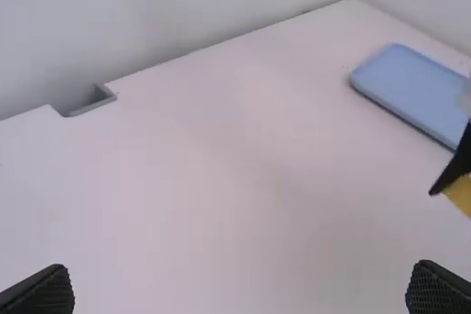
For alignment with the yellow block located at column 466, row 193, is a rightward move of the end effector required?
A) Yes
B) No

A

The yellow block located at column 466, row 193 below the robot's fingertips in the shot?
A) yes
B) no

B

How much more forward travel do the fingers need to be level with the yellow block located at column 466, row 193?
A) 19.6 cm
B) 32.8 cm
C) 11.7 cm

C

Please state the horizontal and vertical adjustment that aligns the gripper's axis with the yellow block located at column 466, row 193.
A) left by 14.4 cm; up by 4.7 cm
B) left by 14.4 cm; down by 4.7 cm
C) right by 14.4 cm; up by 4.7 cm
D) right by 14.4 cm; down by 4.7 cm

D

